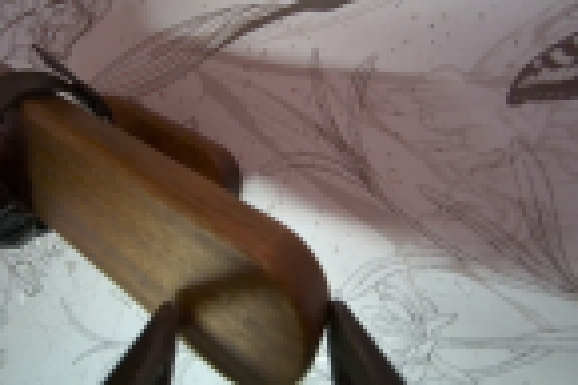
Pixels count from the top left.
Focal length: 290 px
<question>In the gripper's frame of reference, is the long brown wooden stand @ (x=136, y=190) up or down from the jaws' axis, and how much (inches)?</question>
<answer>Go 1.4 in up.</answer>
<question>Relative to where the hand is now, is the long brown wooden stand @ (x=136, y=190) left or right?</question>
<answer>Left, that's it.</answer>
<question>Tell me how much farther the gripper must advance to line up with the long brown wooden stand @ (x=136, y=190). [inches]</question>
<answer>Approximately 0.7 in.</answer>
